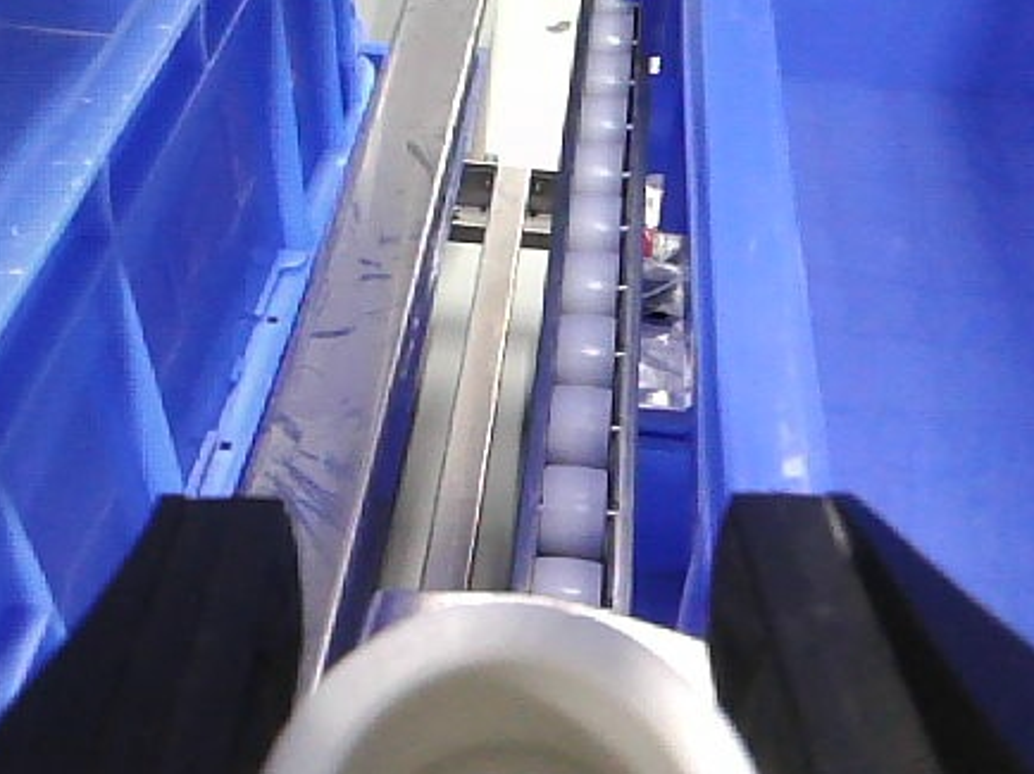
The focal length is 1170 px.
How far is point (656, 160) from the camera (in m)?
0.515
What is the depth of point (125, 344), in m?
0.287
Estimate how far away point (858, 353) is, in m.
0.422
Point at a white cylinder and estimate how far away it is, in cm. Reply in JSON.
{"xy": [508, 729], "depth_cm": 9.4}
